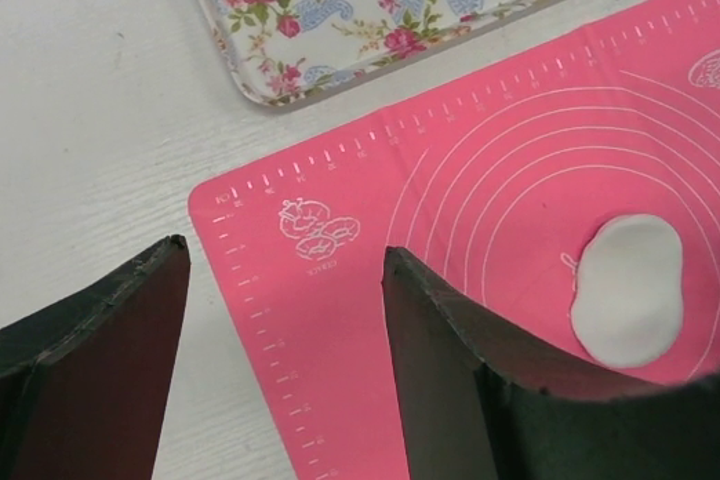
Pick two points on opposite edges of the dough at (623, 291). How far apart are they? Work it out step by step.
Real size ≈ 5.9 cm
Opposite edges: (577, 291), (680, 291)
Apparent size = 680 - 577 = 103 px
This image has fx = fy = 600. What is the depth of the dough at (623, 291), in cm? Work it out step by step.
Depth = focal length × real size / apparent size = 600 × 5.9 / 103 = 34.4 cm
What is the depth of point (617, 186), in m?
0.359
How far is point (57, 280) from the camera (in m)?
0.336
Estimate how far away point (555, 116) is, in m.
0.361
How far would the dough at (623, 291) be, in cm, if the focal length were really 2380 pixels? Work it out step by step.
Depth = focal length × real size / apparent size = 2380 × 5.9 / 103 = 136.3 cm
